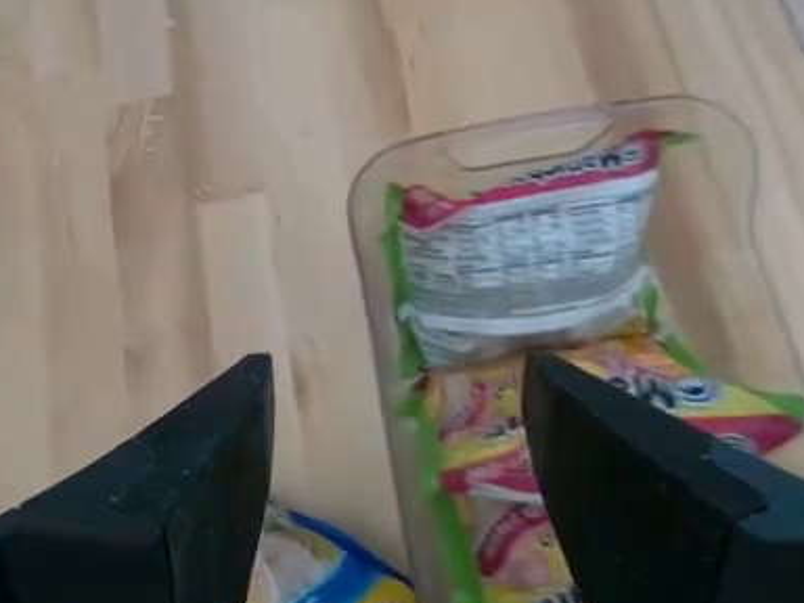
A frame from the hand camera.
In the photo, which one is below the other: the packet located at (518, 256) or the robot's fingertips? The robot's fingertips appear below the packet located at (518, 256) in the photo.
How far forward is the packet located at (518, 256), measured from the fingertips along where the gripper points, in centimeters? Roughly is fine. Looks like 19cm.
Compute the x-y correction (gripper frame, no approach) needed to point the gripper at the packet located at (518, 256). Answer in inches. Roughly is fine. Move 3in right and 2in down.
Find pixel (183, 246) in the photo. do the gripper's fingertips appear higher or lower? The gripper's fingertips are lower in the photo.
